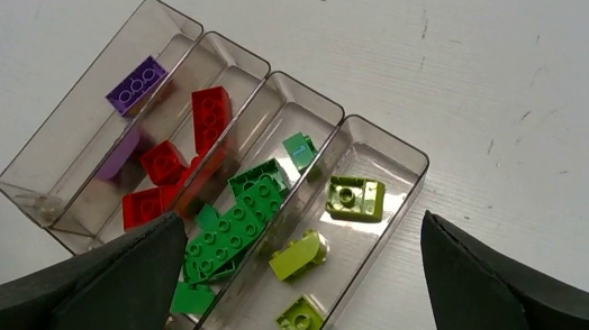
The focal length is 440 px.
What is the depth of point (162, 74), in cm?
45.0
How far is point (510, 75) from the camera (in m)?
0.408
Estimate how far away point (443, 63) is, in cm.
42.3
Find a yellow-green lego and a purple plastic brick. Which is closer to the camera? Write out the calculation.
Yellow-green lego: at (354, 196), depth ≈ 37.8 cm
Purple plastic brick: at (146, 75), depth ≈ 44.8 cm
Comparison: 37.8 < 44.8
Closer to the camera: yellow-green lego
